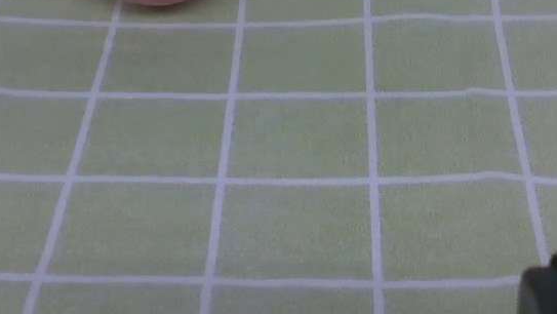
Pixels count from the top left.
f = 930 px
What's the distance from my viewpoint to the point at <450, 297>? Maybe 0.254 metres.
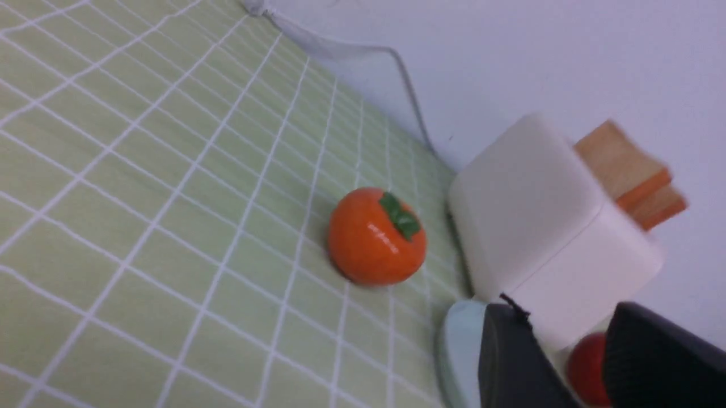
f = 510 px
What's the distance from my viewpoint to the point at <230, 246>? Maybe 0.331 metres.
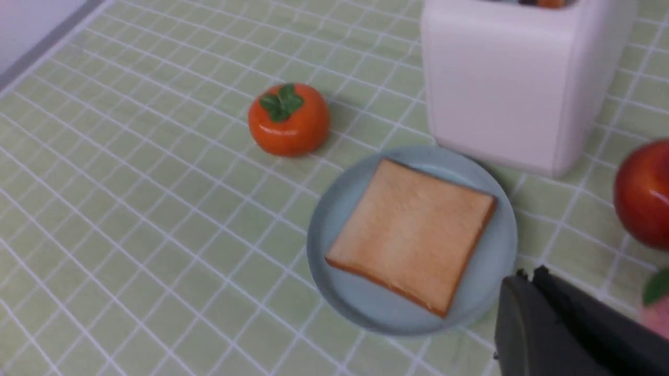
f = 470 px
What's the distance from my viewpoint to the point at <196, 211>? Maybe 0.528 metres.
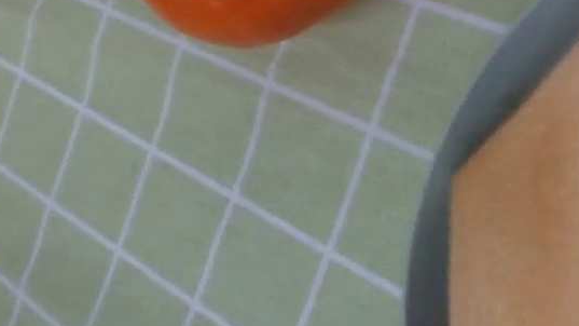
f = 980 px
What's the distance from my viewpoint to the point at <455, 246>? Maybe 0.235 metres.
